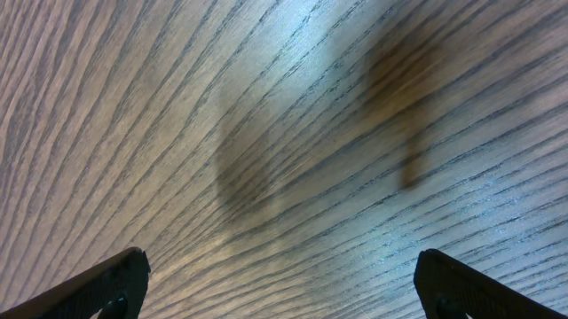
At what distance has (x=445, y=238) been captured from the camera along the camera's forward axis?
4.70 inches

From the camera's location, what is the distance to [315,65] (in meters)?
0.107

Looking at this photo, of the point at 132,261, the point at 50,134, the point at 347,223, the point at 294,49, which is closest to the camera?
the point at 132,261

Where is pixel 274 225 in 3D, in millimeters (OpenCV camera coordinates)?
(-3, 33, 139)

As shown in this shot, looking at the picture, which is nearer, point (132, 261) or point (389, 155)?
point (132, 261)

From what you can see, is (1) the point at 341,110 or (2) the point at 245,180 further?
(2) the point at 245,180

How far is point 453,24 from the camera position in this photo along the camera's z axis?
0.092 meters

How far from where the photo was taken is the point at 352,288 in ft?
0.464

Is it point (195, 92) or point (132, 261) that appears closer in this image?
point (132, 261)

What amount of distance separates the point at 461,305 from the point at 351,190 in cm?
5.8

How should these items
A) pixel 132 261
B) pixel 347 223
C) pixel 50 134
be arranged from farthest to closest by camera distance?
1. pixel 50 134
2. pixel 347 223
3. pixel 132 261

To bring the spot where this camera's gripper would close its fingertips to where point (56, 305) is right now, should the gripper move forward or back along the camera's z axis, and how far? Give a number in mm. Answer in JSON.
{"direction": "back", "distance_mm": 37}

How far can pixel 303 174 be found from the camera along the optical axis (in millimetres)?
125

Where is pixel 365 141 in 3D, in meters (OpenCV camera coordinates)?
(0.033, -0.007, 0.113)

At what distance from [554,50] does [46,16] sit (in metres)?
0.197

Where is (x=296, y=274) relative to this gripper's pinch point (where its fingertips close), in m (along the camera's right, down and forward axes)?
(0.008, 0.025, 0.052)

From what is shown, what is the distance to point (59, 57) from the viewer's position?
13.6cm

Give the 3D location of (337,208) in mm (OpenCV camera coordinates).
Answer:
(25, 22, 127)

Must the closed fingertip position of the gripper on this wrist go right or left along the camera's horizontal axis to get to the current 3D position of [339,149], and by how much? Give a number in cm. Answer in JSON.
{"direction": "right", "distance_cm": 2.4}

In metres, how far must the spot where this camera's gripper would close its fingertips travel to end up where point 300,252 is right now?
0.049

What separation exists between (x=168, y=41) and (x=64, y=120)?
7.9cm

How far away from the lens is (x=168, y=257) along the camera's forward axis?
0.168 meters

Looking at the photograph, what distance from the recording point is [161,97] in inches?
5.09

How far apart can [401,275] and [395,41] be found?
0.331 feet

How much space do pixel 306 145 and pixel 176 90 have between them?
2.45 inches

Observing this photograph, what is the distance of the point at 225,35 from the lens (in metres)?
0.112

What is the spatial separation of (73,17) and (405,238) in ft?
0.575
